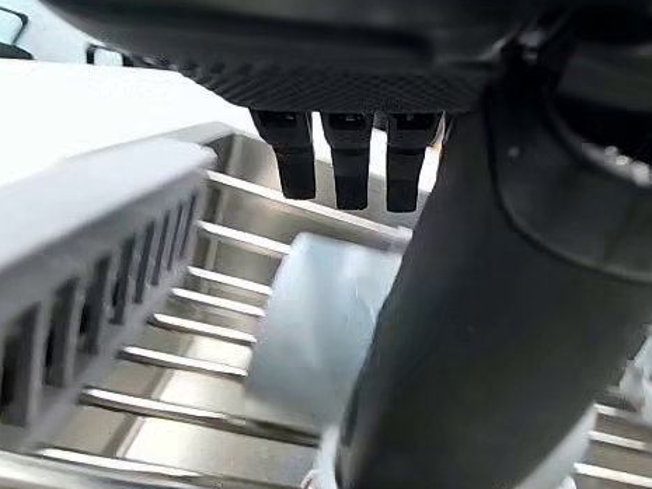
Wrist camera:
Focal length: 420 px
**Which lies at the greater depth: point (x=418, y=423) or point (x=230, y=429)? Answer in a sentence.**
Point (x=230, y=429) lies farther out.

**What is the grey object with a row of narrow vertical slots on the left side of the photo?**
It appears to be a slotted plastic holder, such as a utensil caddy.

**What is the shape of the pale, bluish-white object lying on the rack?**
It appears roughly cylindrical.

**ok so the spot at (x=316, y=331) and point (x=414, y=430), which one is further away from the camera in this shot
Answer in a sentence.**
The spot at (x=316, y=331) lies farther out.

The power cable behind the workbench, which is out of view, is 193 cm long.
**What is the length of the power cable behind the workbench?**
The power cable is 193 cm long.

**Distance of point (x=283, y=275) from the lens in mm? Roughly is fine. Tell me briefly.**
Roughly 152 millimeters from the viewpoint.

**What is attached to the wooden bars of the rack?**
The bars are metal, not wooden.

